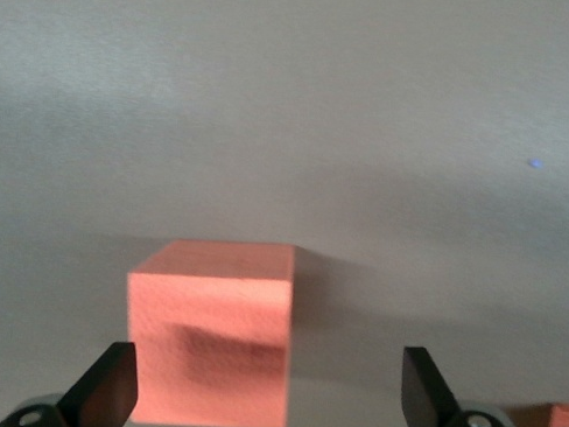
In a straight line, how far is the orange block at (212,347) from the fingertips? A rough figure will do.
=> roughly 1 inch
